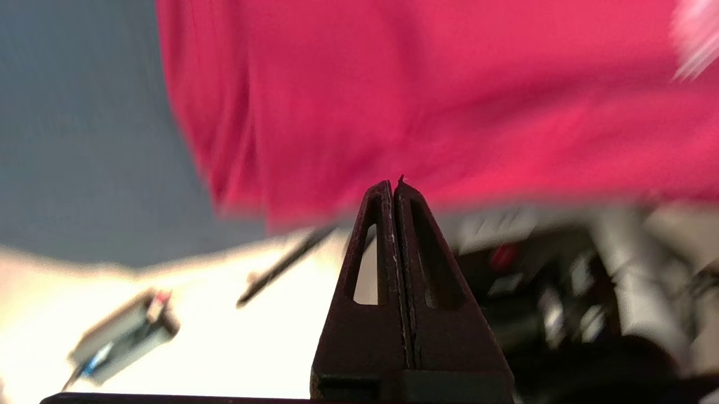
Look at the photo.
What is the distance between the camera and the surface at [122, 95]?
Approximately 16.2cm
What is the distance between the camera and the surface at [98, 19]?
Approximately 15.1cm
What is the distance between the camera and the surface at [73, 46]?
Approximately 15.5cm
